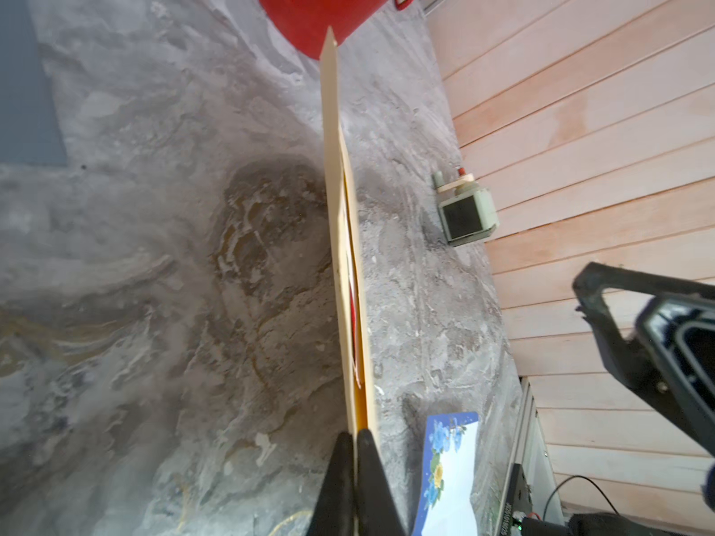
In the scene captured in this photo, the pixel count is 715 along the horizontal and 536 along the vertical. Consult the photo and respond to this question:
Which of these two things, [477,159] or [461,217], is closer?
[461,217]

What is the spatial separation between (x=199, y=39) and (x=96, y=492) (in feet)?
0.634

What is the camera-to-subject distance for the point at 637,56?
1.450 feet

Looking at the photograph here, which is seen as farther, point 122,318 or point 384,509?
point 122,318

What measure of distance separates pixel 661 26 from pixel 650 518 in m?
0.780

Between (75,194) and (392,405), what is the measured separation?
8.55 inches

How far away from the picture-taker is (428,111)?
0.445m

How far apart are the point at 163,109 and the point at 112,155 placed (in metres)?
0.034

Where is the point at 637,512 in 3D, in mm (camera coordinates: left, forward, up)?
(-538, 563, -439)

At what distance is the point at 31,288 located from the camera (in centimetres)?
9.6

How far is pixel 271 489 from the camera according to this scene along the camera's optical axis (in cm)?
14.3

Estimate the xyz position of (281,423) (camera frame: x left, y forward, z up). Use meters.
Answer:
(0.039, 0.154, -0.075)

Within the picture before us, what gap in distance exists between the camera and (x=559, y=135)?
51.0cm

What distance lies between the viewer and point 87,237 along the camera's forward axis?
10.9 cm

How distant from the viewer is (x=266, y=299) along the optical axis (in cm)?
16.2

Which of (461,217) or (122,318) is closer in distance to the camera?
(122,318)

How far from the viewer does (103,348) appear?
0.348ft

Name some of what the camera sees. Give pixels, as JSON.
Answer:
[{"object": "letter paper", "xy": [351, 298]}, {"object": "envelope", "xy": [340, 222]}]
